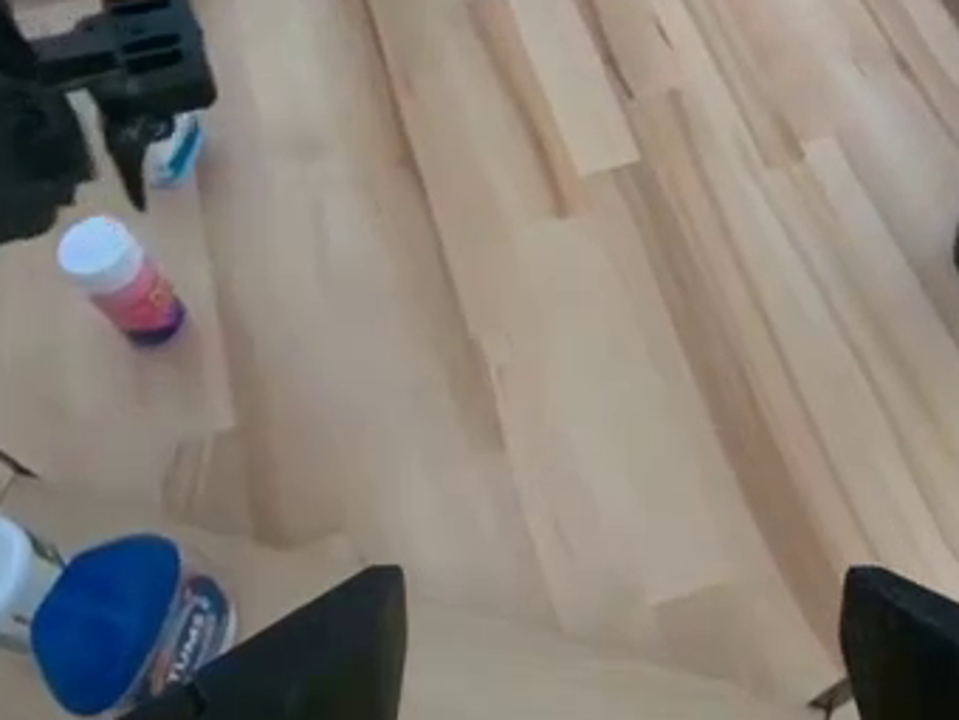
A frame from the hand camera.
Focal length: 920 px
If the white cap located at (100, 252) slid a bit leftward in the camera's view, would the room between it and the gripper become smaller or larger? larger
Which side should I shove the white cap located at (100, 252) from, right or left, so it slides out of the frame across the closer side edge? right
